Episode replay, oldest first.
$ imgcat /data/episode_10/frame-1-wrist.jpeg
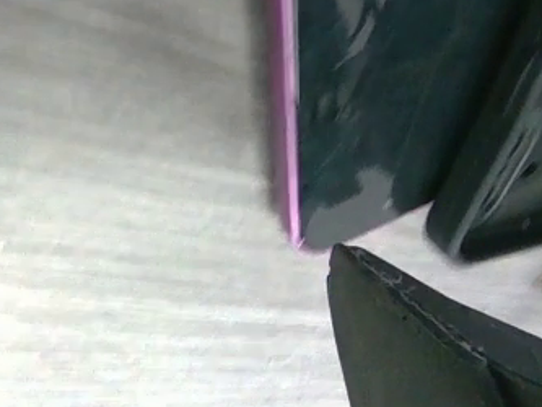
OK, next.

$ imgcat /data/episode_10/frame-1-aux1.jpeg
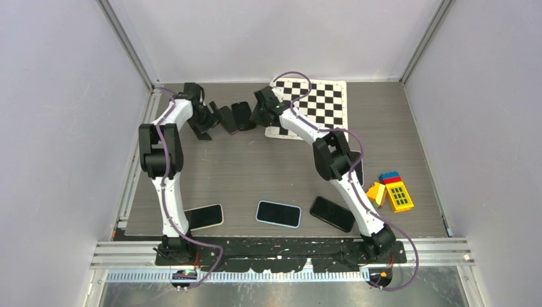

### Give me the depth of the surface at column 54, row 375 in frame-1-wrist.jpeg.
Maybe 182 mm.

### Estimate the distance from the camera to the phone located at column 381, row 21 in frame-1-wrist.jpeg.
Estimated at 147 mm.

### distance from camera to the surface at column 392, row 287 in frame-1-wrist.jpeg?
About 116 mm.

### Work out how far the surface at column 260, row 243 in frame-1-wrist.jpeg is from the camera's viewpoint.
It's 187 mm away.

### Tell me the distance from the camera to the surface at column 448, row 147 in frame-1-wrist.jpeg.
Roughly 185 mm.

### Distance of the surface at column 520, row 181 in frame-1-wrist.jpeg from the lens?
It's 200 mm away.

